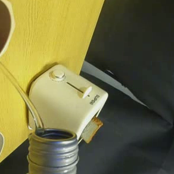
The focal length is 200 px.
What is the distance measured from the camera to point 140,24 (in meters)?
0.83

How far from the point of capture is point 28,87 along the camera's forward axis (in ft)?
1.45

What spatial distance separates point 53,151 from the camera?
0.09m

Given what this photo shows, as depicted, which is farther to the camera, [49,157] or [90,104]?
[90,104]

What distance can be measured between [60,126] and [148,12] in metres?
0.68

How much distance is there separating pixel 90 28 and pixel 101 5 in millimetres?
88

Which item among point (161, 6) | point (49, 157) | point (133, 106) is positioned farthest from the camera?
point (133, 106)

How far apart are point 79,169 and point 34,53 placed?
54.5cm

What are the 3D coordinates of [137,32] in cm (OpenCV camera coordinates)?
(24.1, -29.9, 86.5)

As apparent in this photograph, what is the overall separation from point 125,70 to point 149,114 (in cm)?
30.6

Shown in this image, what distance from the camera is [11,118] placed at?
443 millimetres

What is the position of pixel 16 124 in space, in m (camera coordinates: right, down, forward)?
(-0.187, 0.112, 0.486)

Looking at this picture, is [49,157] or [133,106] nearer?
[49,157]

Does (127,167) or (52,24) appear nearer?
(52,24)

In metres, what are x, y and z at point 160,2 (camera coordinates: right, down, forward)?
(0.319, -0.423, 0.712)

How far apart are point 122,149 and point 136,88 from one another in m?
0.39

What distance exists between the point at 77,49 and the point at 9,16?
0.44 m

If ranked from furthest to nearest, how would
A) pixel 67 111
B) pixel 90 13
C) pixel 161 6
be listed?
pixel 161 6, pixel 90 13, pixel 67 111

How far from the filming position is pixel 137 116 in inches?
39.76

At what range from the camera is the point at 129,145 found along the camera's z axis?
2.815ft

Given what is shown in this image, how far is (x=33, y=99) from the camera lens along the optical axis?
0.44m

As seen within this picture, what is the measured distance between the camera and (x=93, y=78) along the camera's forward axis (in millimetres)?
1108

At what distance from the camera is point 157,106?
1.03 meters
